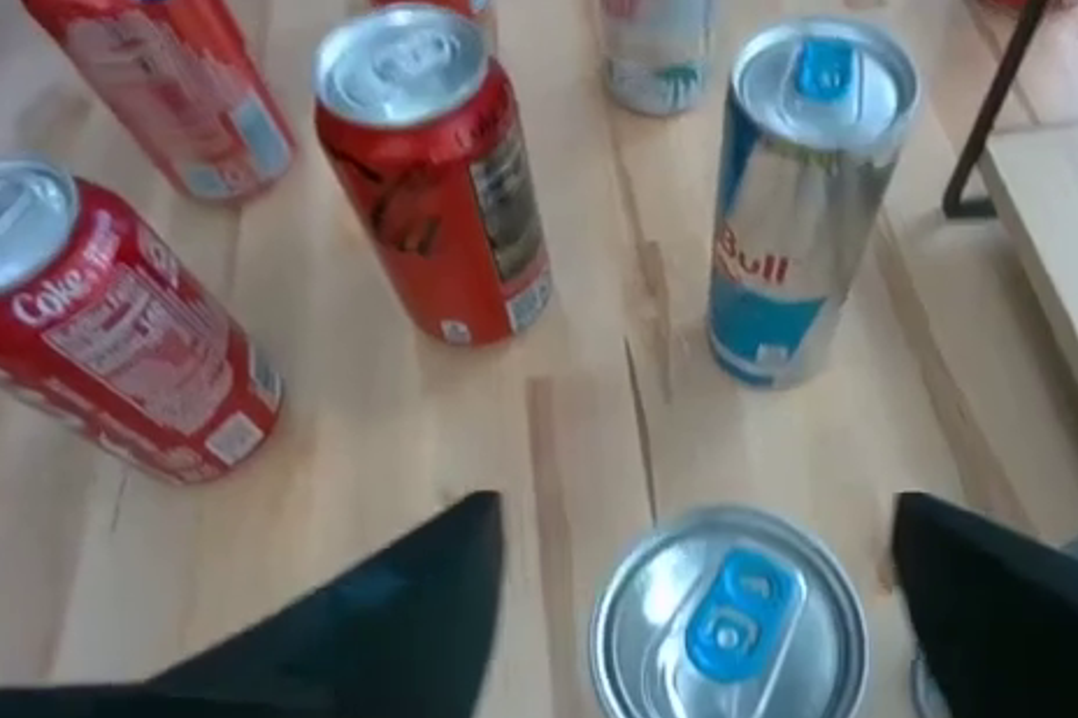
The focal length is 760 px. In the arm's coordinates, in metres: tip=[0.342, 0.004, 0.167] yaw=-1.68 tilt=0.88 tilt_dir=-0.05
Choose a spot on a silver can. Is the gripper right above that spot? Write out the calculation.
Silver can: at (730, 628)
Spot straight below the gripper: (717, 602)
Gap right in the picture ≈ 0.003 m
Gap up in the picture ≈ -0.005 m
Picture right, in the arm's axes = (cos(yaw), sin(yaw)) = (cos(-1.68), sin(-1.68)) = (-0.109, -0.994)
Picture up, in the arm's axes = (-sin(yaw), cos(yaw)) = (0.994, -0.109)
Move = gap right × picture right + gap up × picture up = 0.003 × (-0.109, -0.994) + (-0.005) × (0.994, -0.109) = (-0.005, -0.002) m
New position = tip + move = (0.342, 0.004) + (-0.005, -0.002) = (0.337, 0.002) m
Distance to move = √((-0.005)² + (-0.002)²) = 0.005 m
Lined up (within 0.02 m)? 0.005 < 0.02, so yes
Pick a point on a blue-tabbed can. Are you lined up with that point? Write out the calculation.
Blue-tabbed can: at (823, 87)
Spot straight below the gripper: (717, 602)
Gap right in the picture ≈ 0.034 m
Gap up in the picture ≈ 0.139 m
Picture right, in the arm's axes = (cos(yaw), sin(yaw)) = (cos(-1.68), sin(-1.68)) = (-0.109, -0.994)
Picture up, in the arm's axes = (-sin(yaw), cos(yaw)) = (0.994, -0.109)
Move = gap right × picture right + gap up × picture up = 0.034 × (-0.109, -0.994) + 0.139 × (0.994, -0.109) = (0.134, -0.049) m
New position = tip + move = (0.342, 0.004) + (0.134, -0.049) = (0.476, -0.045) m
Distance to move = √(0.134² + (-0.049)²) = 0.143 m
Lined up (within 0.02 m)? 0.143 ≥ 0.02, so no
